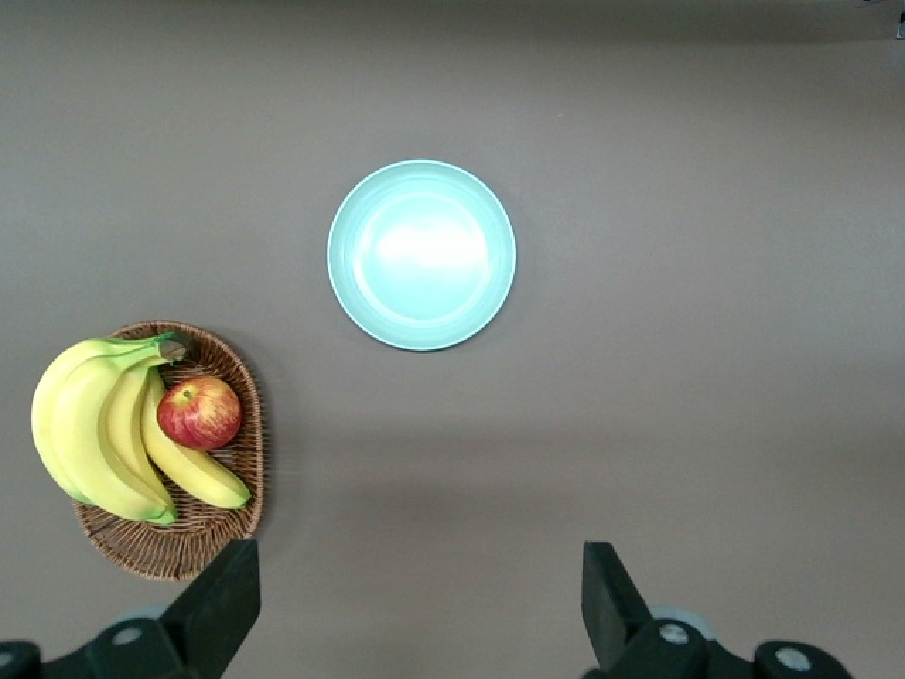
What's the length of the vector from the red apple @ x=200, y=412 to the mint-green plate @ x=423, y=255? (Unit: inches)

10.8 in.

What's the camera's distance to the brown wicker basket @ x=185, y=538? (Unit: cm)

60.3 cm.

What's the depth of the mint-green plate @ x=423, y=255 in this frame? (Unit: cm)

58.7 cm.

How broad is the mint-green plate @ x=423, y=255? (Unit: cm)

19.9 cm.

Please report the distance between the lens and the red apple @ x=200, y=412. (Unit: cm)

53.2 cm.

